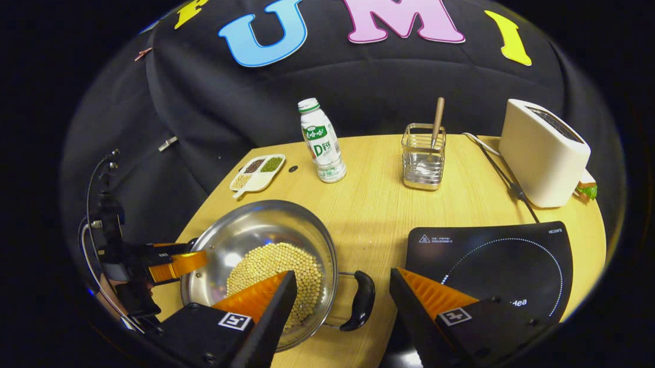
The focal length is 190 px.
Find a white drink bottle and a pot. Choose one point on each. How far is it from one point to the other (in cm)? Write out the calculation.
White drink bottle: pixel (321, 142), depth: about 35.9 cm
Pot: pixel (256, 234), depth: about 31.1 cm
Gap across the image: about 22.6 cm
Depth gap = 35.9 - 31.1 = 4.8 cm
Distance = sqrt(gap across the image^2 + depth gap^2) = sqrt(22.6^2 + 4.8^2) = 23.1 cm
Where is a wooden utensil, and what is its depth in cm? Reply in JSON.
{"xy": [438, 118], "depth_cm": 31.7}
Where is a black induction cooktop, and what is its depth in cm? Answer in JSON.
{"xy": [492, 258], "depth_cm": 16.3}
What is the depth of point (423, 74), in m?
0.450
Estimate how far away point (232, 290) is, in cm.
24.4
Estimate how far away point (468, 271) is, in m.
0.164
